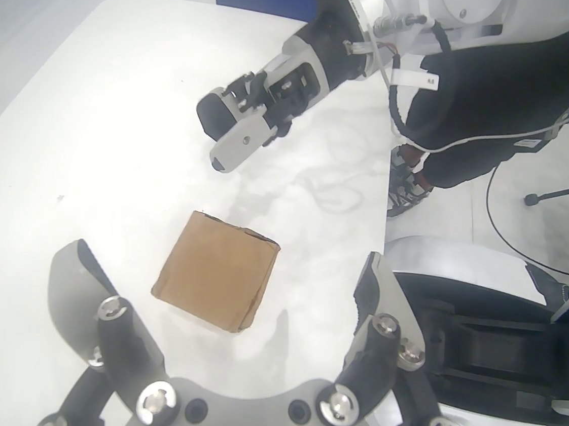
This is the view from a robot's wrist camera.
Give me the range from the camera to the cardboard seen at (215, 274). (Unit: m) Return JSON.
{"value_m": 0.197}
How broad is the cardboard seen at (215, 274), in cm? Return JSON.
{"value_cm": 8.4}
